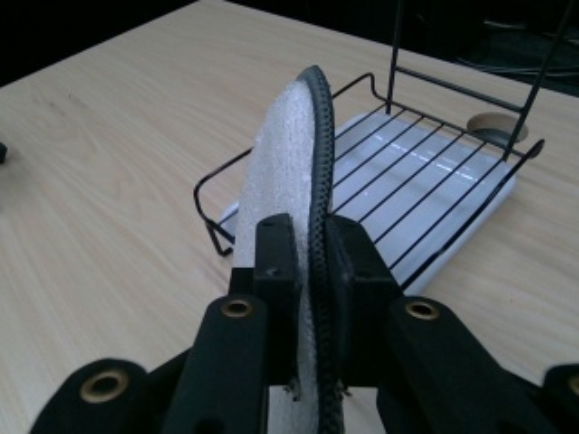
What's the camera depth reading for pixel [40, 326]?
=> roughly 263 mm
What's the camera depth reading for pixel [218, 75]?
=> roughly 477 mm
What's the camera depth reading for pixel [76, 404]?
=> roughly 50 mm
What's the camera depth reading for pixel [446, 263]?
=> roughly 268 mm
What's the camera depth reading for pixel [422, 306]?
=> roughly 71 mm
